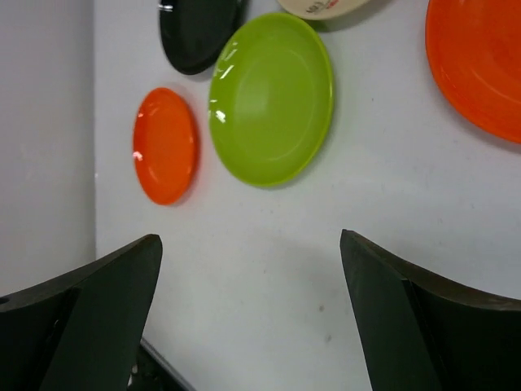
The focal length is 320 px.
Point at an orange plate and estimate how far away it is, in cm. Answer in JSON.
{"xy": [165, 132], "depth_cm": 43.2}
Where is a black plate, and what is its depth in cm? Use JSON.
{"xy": [196, 28], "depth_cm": 37.0}
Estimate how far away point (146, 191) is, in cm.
45.6
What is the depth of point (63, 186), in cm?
62.4
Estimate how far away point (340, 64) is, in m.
0.26
